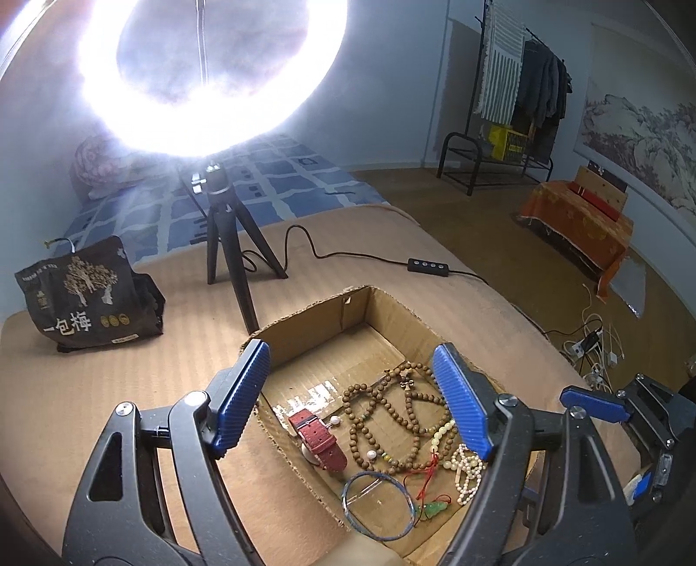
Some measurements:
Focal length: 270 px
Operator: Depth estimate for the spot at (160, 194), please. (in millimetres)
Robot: Approximately 645 millimetres
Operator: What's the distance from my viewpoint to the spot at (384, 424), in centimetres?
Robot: Approximately 23.4 centimetres
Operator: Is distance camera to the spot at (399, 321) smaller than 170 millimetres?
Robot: Nope
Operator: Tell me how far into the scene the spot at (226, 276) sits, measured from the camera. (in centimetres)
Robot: Approximately 38.9 centimetres
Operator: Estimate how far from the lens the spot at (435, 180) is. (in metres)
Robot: Approximately 1.779 metres
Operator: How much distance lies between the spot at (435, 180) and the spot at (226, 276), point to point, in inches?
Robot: Approximately 68.9 inches
